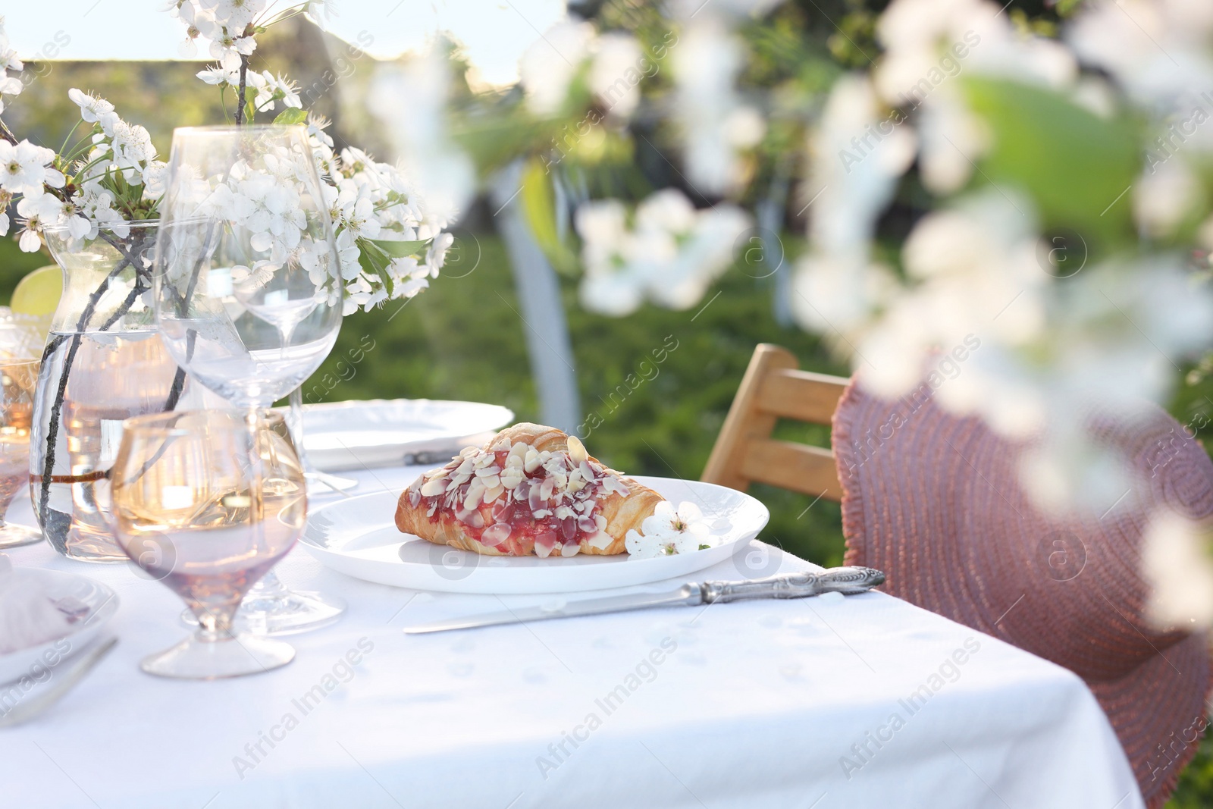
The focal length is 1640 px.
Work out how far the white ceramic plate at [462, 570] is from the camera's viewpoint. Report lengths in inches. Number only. 29.3
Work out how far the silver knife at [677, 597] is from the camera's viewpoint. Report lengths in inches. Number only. 28.4
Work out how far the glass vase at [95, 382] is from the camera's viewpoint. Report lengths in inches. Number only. 31.9
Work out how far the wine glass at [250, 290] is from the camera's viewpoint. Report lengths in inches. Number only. 28.4
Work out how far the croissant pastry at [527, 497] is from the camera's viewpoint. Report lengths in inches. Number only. 31.0
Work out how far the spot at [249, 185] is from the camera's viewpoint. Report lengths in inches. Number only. 27.8
